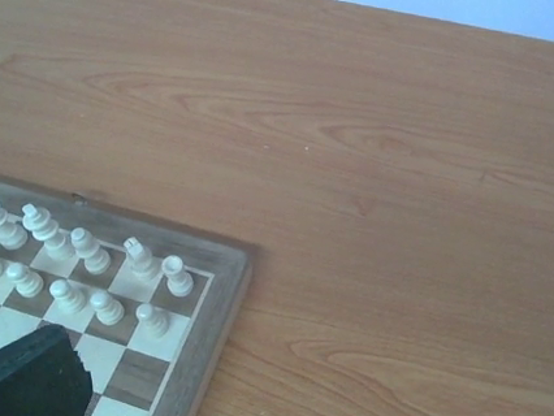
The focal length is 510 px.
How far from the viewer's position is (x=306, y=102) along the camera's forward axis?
1.560ft

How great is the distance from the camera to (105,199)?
16.75 inches

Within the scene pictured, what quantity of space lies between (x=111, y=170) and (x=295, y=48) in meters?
0.22

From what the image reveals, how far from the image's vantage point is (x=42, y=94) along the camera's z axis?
0.49m

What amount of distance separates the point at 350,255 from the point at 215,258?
10.1cm

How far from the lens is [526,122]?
450mm

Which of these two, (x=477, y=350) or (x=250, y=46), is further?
(x=250, y=46)

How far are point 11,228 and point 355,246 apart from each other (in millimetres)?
246

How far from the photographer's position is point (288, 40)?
52.4 cm

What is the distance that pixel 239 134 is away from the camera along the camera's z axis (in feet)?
1.50

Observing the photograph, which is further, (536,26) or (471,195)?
(536,26)

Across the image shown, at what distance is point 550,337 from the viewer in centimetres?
34.5

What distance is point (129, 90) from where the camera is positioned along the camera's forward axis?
19.41 inches

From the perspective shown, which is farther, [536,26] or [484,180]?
[536,26]

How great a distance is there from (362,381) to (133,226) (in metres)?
0.19

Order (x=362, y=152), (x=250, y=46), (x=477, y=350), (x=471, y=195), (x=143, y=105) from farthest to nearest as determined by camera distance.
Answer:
1. (x=250, y=46)
2. (x=143, y=105)
3. (x=362, y=152)
4. (x=471, y=195)
5. (x=477, y=350)

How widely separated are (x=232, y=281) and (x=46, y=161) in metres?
0.21

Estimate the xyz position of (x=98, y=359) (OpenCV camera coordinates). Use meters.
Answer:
(-0.110, 0.093, 0.330)

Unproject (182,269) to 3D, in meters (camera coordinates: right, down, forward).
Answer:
(-0.059, 0.038, 0.328)

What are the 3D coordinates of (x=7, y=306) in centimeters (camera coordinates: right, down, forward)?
(-17.7, 6.4, 35.2)

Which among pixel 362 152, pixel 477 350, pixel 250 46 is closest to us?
pixel 477 350

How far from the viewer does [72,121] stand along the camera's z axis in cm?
47.4

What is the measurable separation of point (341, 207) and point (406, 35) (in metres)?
0.23
